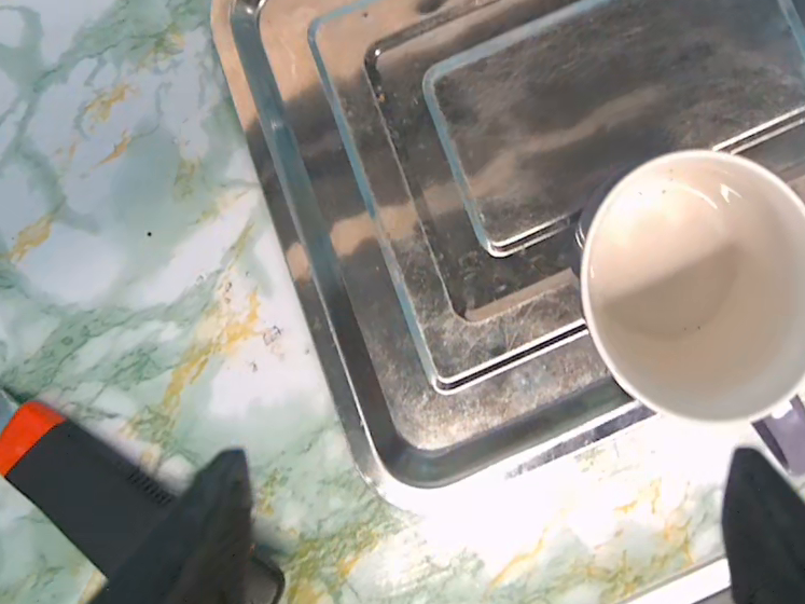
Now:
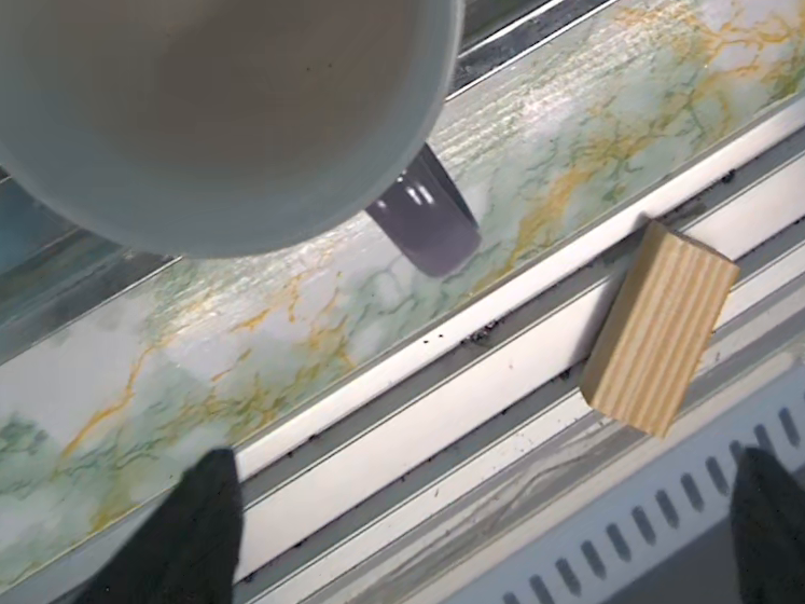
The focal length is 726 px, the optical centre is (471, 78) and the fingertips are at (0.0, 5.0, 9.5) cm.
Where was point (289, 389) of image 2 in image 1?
[645, 570]
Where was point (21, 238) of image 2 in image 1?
[494, 414]
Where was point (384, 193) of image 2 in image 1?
[781, 404]
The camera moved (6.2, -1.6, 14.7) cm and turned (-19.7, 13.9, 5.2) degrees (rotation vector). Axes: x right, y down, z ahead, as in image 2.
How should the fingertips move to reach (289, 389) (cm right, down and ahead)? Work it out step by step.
Same point in image 1: (645, 570)
Lens distortion: small
Corrected for the turn = (645, 570) rotated by (19.7, -13.9, -5.2) degrees = (479, 249)
Shift in x = 479 - 289 = 190 px
Pixels from centre = 479 - 471 = 8 px
Depth = (focal length * move right - pixels from centre * move ahead) / shift = (726 * 6.2 - 8 * 14.7) / 190 = (4501.2 - 117.6) / 190 = 4383.6 / 190 = 23.1 cm
Right of the camera ~ -5.8 cm
Down from the camera ~ 9.3 cm
Offset = (right, down, depth) - fingertips = (-5.8, 9.3, 23.1) - (0.0, 5.0, 9.5) = (-5.8, 4.3, 13.6) cm
If I closed now, would that point be between the fingertips? no
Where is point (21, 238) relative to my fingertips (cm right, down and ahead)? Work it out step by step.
Same point in image 1: (494, 414)
Lens distortion: small
Corrected for the turn = (494, 414) rotated by (19.7, -13.9, -5.2) degrees = (338, 150)
Shift in x = 338 - 21 = 317 px
Pixels from centre = 338 - 471 = -133 px
Depth = (focal length * move right - pixels from centre * move ahead) / shift = (726 * 6.2 - (-133) * 14.7) / 317 = (4501.2 - (-1955.1)) / 317 = 6456.3 / 317 = 20.4 cm
Right of the camera ~ -12.7 cm
Down from the camera ~ 4.2 cm
Offset = (right, down, depth) - fingertips = (-12.7, 4.2, 20.4) - (0.0, 5.0, 9.5) = (-12.7, -0.8, 10.9) cm
If I closed now, would that point be between the fingertips? no
